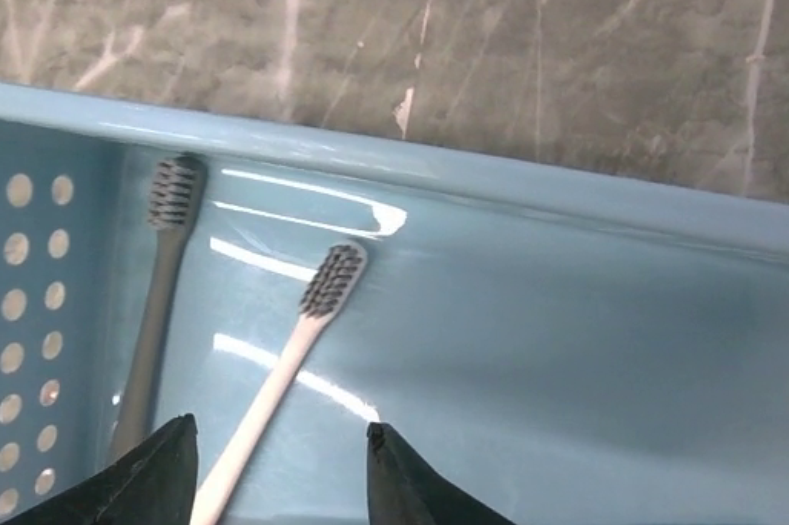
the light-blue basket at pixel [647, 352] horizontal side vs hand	Right
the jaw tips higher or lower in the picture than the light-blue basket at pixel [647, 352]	Lower
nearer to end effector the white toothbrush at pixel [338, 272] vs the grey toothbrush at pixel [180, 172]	The white toothbrush
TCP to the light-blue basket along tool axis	23 mm
